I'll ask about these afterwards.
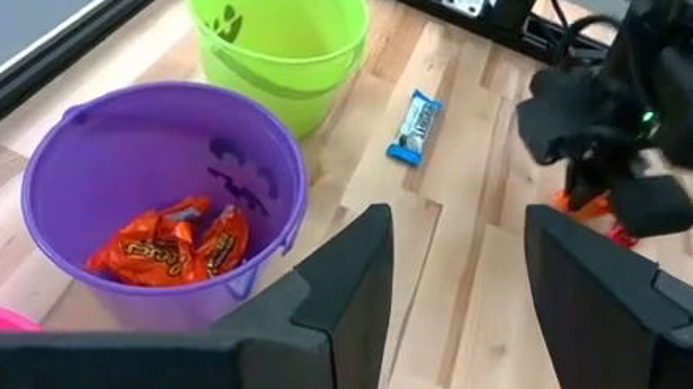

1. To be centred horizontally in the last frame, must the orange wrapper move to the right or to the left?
right
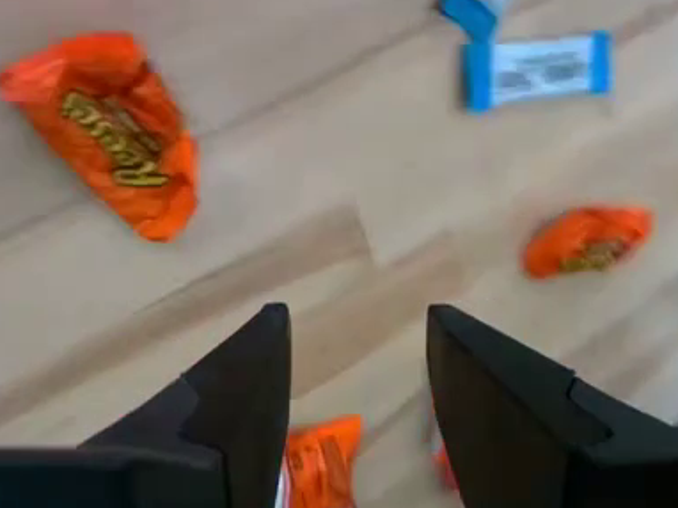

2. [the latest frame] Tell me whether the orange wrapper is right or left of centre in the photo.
left
